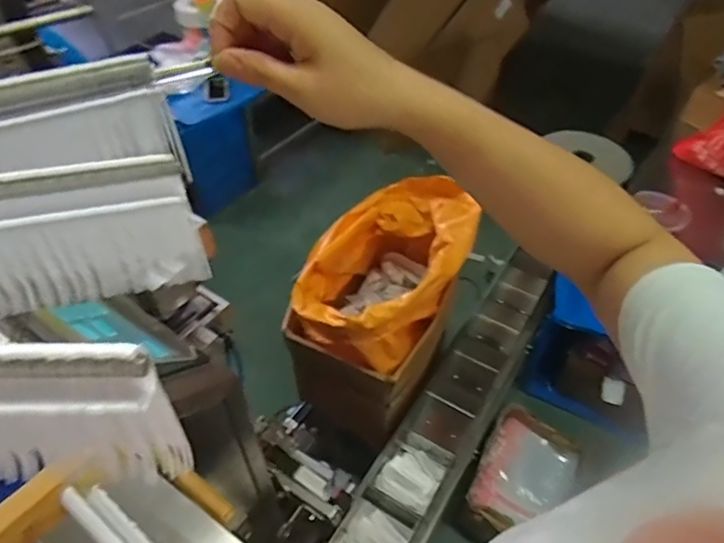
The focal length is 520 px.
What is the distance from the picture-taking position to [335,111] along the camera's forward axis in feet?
1.104

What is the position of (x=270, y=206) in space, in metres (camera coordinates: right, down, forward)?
(-0.390, -0.278, 2.278)

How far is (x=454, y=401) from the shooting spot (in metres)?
1.288

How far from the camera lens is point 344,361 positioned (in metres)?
1.081

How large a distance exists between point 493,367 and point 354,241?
0.492 m

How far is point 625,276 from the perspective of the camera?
38.0 centimetres

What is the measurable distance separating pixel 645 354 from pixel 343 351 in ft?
2.582

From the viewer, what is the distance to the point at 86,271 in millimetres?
276

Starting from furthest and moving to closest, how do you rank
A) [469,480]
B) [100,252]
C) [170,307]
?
[469,480]
[170,307]
[100,252]

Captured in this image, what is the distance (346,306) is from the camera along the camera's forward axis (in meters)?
1.257

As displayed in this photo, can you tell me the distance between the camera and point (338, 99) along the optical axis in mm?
331

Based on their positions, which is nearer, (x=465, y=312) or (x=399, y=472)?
(x=399, y=472)

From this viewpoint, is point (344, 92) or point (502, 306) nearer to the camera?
point (344, 92)

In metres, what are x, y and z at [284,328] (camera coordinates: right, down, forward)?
(-0.163, 0.122, 1.126)

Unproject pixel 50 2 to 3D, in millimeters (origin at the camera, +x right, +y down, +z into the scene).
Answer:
(-384, -332, 668)

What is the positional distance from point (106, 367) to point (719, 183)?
1.684 meters

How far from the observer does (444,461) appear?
1186 mm

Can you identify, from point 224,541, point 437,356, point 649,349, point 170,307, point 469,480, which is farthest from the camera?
point 437,356

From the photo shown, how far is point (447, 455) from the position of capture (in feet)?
3.890

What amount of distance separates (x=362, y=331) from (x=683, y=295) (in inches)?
27.20

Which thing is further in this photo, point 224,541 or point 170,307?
point 170,307

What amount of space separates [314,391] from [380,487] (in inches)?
12.48

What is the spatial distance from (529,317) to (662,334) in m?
1.143
